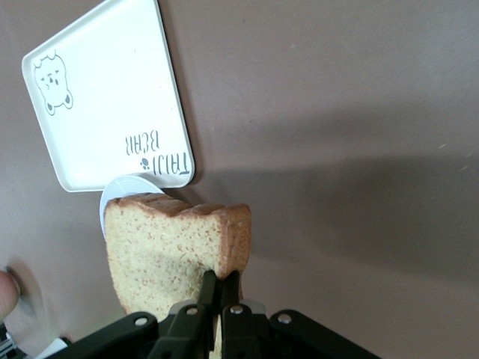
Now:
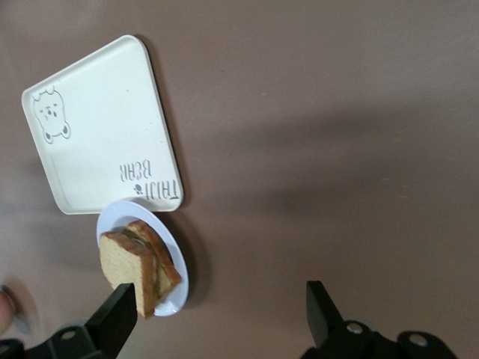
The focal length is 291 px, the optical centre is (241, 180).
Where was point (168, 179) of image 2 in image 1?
[178, 151]
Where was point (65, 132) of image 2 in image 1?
[67, 101]
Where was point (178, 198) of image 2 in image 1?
[188, 173]
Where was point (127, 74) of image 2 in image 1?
[134, 31]
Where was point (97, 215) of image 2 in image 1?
[100, 193]
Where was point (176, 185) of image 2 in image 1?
[186, 158]
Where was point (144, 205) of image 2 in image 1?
[151, 180]
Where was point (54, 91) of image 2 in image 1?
[55, 56]
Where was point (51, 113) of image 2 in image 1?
[52, 81]
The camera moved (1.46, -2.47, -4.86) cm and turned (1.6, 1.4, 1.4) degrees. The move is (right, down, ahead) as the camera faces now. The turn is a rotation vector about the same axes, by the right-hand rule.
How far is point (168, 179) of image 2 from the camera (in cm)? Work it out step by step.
Same point in image 1: (178, 151)
Lens distortion: small
Corrected for the turn = (178, 151) rotated by (-1.6, -1.4, -1.4) degrees = (170, 161)
Parallax in y = 161 − 179 = -18 px
Pixels from centre = 161 − 180 = -19 px
Depth = (focal length × move down − pixels from centre × move ahead) / parallax = (291 × (-2.47) − (-19) × (-4.86)) / (-18) = (-718.77 − 92.34) / (-18) = -811.11 / (-18) = 45.1 cm
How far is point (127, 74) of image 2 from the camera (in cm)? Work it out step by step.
Same point in image 1: (134, 31)
Lens distortion: small
Corrected for the turn = (134, 31) rotated by (-1.6, -1.4, -1.4) degrees = (124, 42)
Parallax in y = 42 − 74 = -32 px
Pixels from centre = 42 − 180 = -138 px
Depth = (focal length × move down − pixels from centre × move ahead) / parallax = (291 × (-2.47) − (-138) × (-4.86)) / (-32) = (-718.77 − 670.68) / (-32) = -1389.45 / (-32) = 43.4 cm
